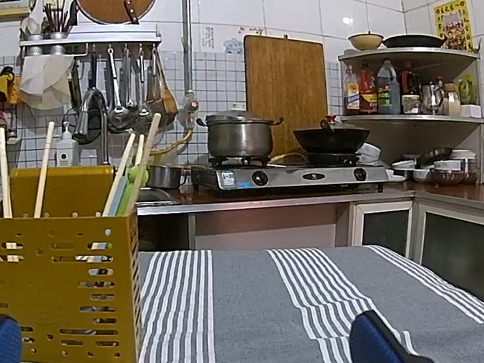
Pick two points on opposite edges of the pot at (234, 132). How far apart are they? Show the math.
Real size ≈ 16.6 cm
Edge pixels: (238, 158), (240, 111)
Apparent size = √((240 − 238)² + (158 − 111)²) = 47 px
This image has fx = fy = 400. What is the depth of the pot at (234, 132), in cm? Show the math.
Depth = focal length × real size ÷ apparent size = 400 × 16.6 ÷ 47 = 141.3 cm
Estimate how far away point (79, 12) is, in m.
1.557
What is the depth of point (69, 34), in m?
1.516
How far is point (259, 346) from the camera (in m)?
0.333
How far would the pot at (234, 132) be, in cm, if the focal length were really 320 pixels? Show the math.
Depth = focal length × real size ÷ apparent size = 320 × 16.6 ÷ 47 = 113.0 cm
